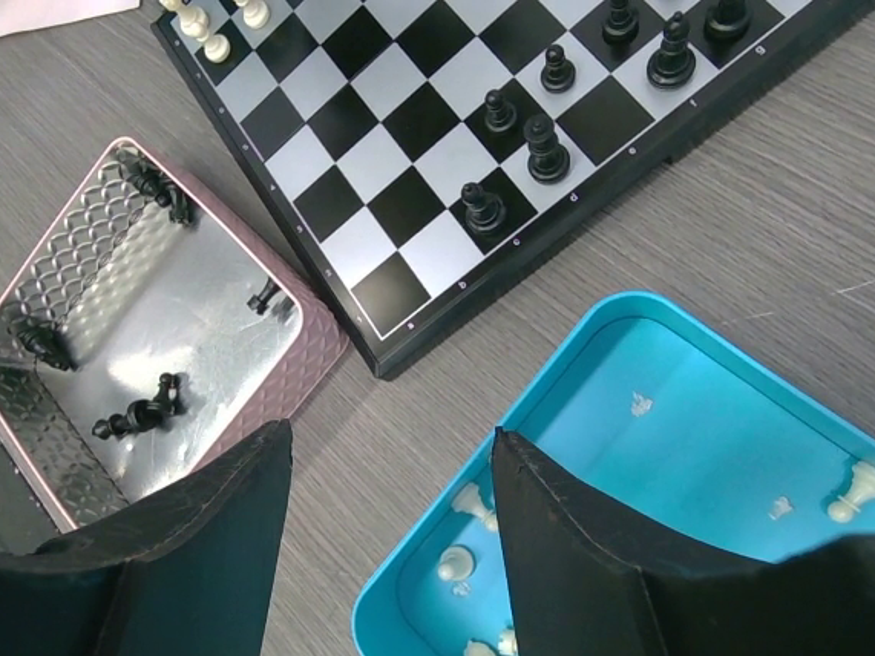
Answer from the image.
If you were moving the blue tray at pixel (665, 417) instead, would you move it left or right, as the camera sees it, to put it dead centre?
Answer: left
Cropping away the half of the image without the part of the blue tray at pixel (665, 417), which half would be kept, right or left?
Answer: right
